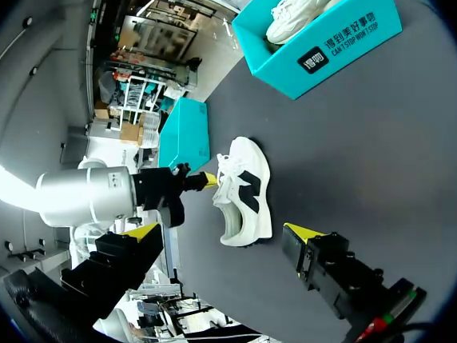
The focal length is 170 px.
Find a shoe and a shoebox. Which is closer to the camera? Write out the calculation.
Shoe: pixel (244, 172), depth ≈ 41.3 cm
Shoebox: pixel (287, 73), depth ≈ 28.4 cm
Compare the depths: 28.4 < 41.3
Closer: shoebox
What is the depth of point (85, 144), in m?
3.799
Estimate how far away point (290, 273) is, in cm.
31.1
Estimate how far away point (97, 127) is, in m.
4.047
